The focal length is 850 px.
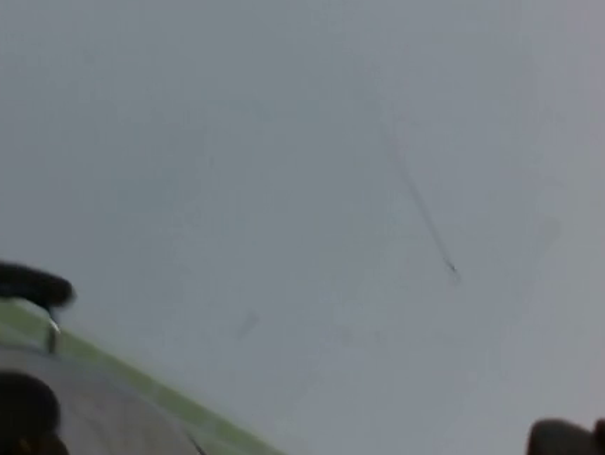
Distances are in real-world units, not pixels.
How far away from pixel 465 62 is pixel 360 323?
191mm

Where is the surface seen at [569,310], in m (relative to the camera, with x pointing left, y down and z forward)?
(-0.155, 0.049, 0.512)

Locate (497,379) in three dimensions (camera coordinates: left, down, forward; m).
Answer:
(-0.123, 0.097, 0.550)

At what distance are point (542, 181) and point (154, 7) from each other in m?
0.255

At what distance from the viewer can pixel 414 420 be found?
58.1 cm

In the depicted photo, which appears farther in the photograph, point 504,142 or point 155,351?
point 155,351

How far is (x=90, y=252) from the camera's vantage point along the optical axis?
64.1 centimetres

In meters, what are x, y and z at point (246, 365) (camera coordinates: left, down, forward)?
(0.040, 0.101, 0.618)

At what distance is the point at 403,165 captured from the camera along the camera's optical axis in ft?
1.695

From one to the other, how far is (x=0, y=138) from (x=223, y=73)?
197 mm

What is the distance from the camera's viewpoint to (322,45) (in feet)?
1.639

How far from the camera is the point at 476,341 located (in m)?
0.546

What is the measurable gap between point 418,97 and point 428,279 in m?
0.120

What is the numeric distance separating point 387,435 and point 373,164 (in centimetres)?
19.5

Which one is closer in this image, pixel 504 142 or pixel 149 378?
pixel 504 142

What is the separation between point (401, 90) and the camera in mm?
491

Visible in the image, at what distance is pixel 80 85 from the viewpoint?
57.9 cm

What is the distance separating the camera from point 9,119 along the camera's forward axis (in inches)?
24.19

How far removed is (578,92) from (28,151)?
0.382 metres

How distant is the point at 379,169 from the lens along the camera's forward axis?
526 millimetres
